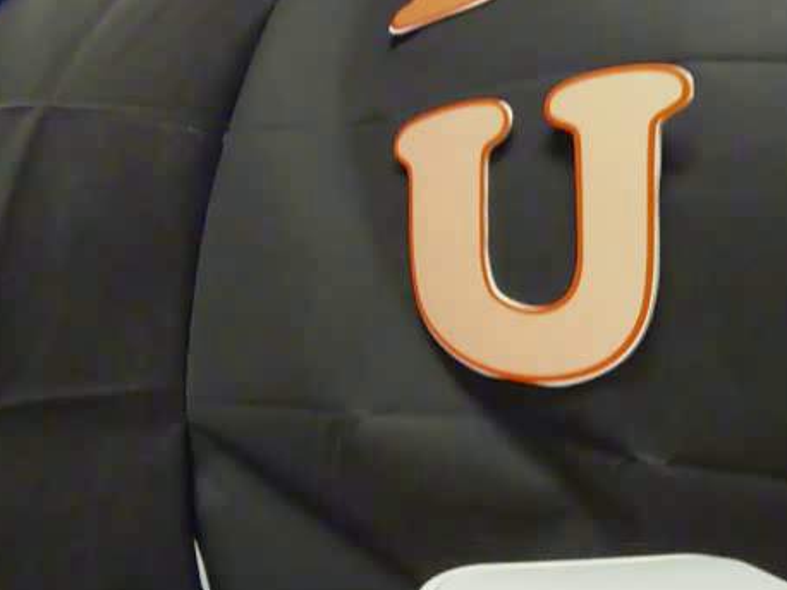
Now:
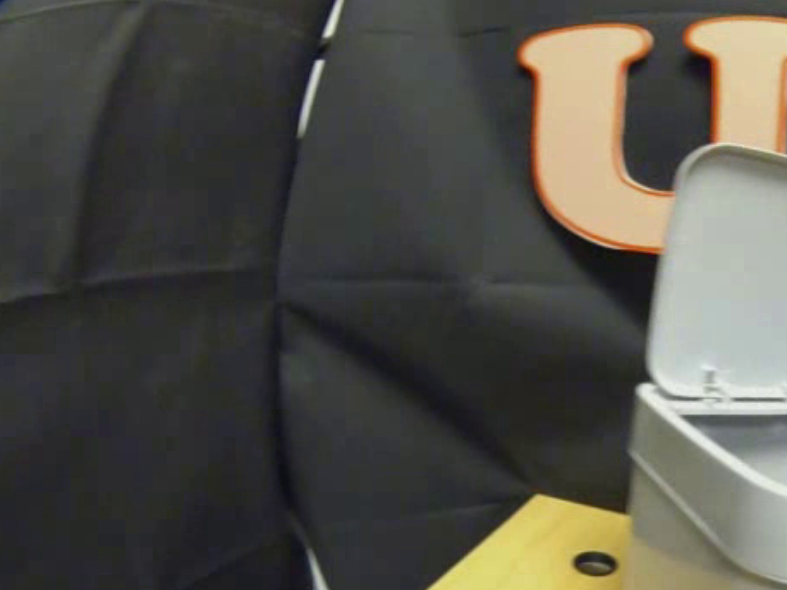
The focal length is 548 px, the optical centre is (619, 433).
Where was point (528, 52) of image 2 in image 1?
[401, 143]
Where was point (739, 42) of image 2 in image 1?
[601, 105]
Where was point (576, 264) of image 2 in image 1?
[462, 391]
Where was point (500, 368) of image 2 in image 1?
[394, 498]
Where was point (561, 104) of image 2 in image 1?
[430, 204]
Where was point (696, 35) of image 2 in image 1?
[556, 102]
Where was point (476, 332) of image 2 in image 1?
[367, 460]
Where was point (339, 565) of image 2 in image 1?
out of view
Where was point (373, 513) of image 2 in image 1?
out of view
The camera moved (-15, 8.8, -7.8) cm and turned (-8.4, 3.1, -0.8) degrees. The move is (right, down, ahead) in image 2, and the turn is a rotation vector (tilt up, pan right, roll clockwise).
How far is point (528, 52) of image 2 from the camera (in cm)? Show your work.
Match in image 1: (401, 143)
Lens distortion: too large to triangulate
Depth ≈ 51.3 cm
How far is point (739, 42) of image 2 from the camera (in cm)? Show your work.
Match in image 1: (601, 105)
Lens distortion: too large to triangulate
Depth ≈ 42.9 cm
